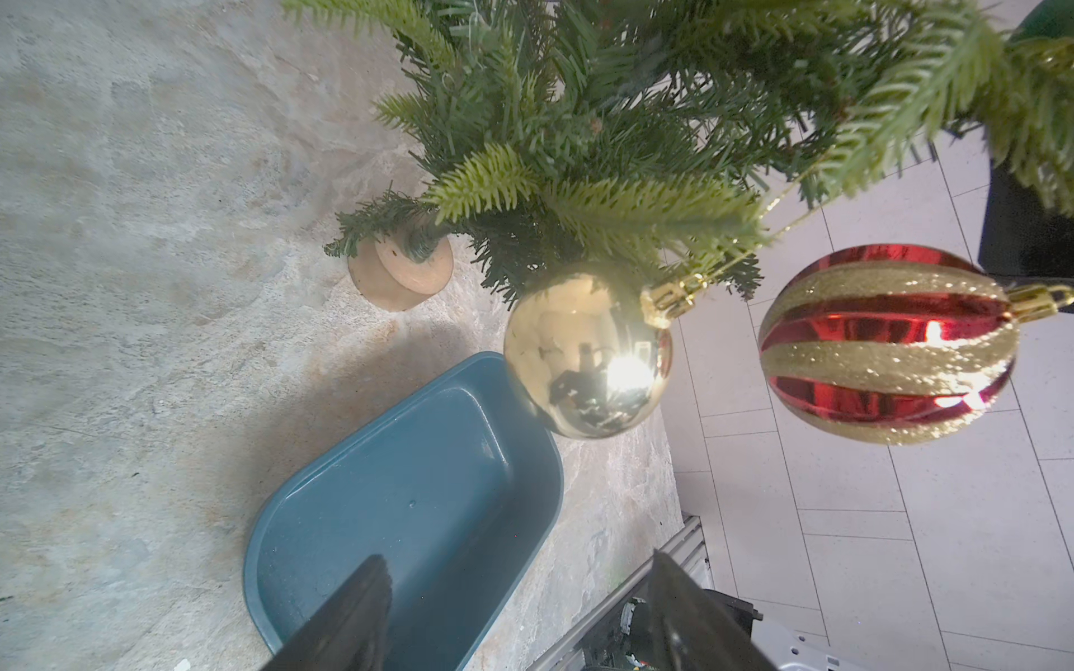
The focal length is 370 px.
For someone standing across from the camera and looking straight back at it, is the red-and-gold striped ball located at (889, 334) to the right or left of the gold ball located at (587, 348)?

left

If a cover slid in from the right edge of the image, would the gold ball located at (587, 348) be hidden before or after the red-and-gold striped ball located at (889, 334)?

after

